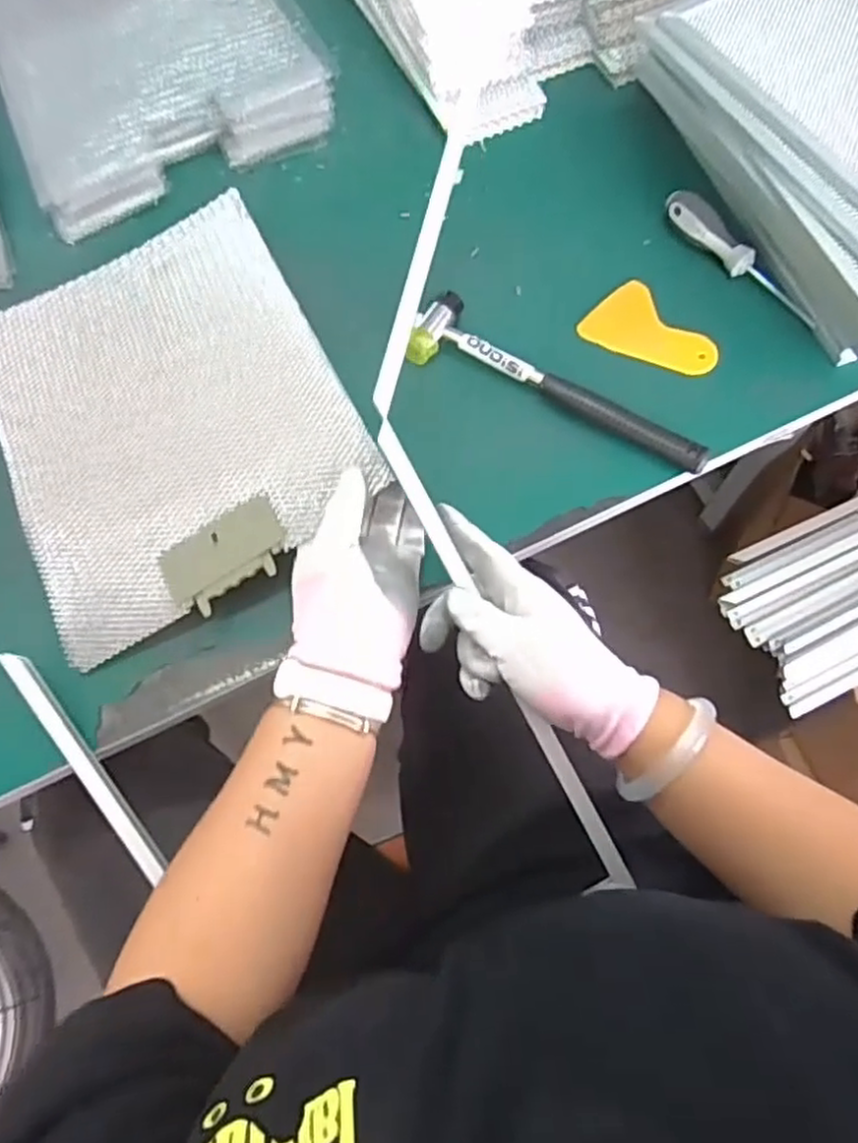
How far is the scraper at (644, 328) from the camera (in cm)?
56.7
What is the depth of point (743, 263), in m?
0.564
